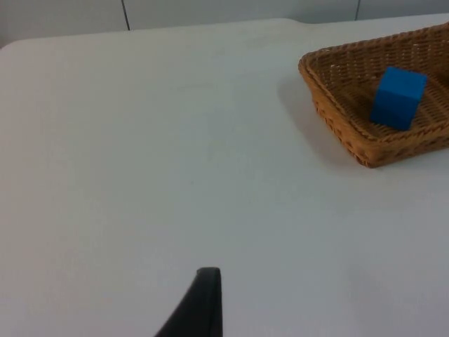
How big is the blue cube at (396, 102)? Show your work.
Real size: about 6.8 cm
Opposite edges: (389, 126), (406, 71)
Size in the image = sqrt((406 - 389)^2 + (126 - 71)^2) = 58 px
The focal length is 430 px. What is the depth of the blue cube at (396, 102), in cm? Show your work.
Depth = focal length * real size / size in the image = 430 * 6.8 / 58 = 50.4 cm
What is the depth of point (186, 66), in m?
0.67
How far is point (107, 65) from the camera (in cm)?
67.4
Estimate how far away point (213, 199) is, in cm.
49.6
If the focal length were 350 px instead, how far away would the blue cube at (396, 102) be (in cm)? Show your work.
Depth = focal length * real size / size in the image = 350 * 6.8 / 58 = 41.0 cm
